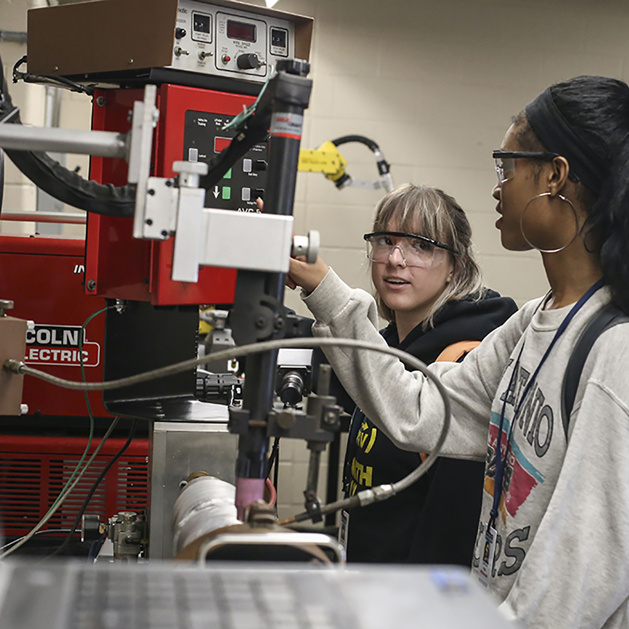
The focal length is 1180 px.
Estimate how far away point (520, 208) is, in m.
1.76
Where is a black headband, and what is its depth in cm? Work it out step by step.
Pixel: (565, 141)
Opposite edges: (532, 102), (602, 188)
Span in the image = √((602 − 532)² + (188 − 102)²) = 111 px
Real span ≈ 16.1 cm
Depth = focal length × real span ÷ span in the image = 1180 × 16.1 ÷ 111 = 171.2 cm
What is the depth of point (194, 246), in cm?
133.1
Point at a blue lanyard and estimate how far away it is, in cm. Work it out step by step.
Pixel: (523, 396)
Opposite edges: (489, 523), (601, 280)
Span in the image = √((601 − 489)² + (523 − 280)²) = 268 px
Real span ≈ 39.7 cm
Depth = focal length × real span ÷ span in the image = 1180 × 39.7 ÷ 268 = 174.8 cm
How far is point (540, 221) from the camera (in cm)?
174.6
